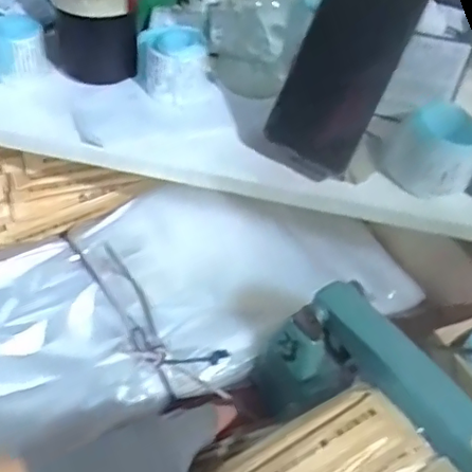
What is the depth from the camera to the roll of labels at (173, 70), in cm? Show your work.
Edges: (173, 25), (173, 105)
Actual span parallel to the image plane ~ 7.8 cm
Span in the image = 105 - 25 = 80 px
Focal length ~ 600 px
Distance = focal length * actual span / span in the image = 600 * 7.8 / 80 = 58.5 cm
